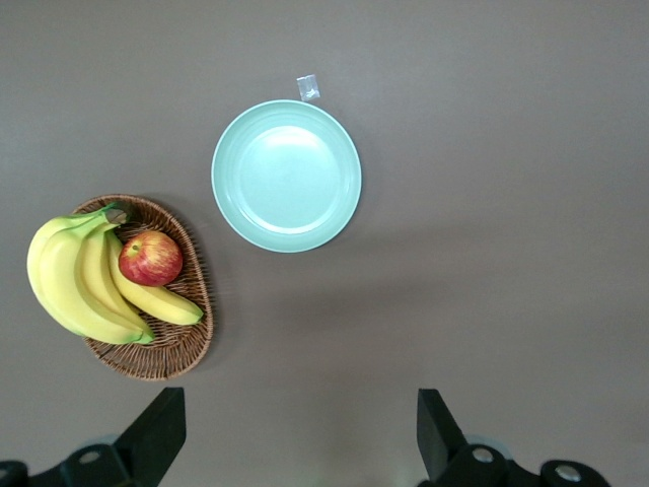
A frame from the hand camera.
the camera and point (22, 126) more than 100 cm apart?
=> no
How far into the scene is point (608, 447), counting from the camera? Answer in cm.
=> 60.0 cm
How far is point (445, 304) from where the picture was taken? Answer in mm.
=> 565 mm
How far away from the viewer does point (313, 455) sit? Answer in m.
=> 0.634 m
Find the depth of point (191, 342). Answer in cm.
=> 57.8 cm
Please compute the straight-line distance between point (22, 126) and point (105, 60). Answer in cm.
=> 15.4 cm
